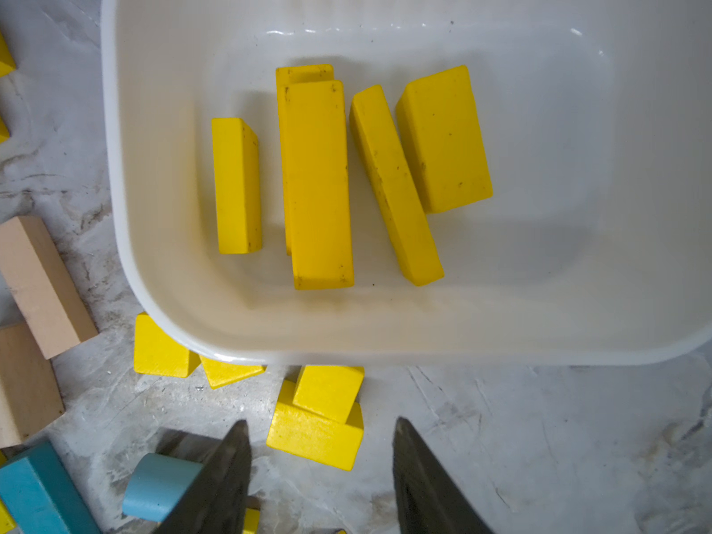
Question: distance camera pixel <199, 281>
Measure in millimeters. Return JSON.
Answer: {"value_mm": 135}

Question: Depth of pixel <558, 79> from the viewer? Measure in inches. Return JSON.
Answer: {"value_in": 6.8}

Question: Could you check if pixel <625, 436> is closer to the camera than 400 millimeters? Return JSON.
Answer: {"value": true}

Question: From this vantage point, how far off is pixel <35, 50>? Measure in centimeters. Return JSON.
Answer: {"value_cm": 14.8}

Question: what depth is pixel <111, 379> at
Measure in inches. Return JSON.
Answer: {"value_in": 6.8}

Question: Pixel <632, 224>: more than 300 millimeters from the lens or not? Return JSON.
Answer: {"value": false}

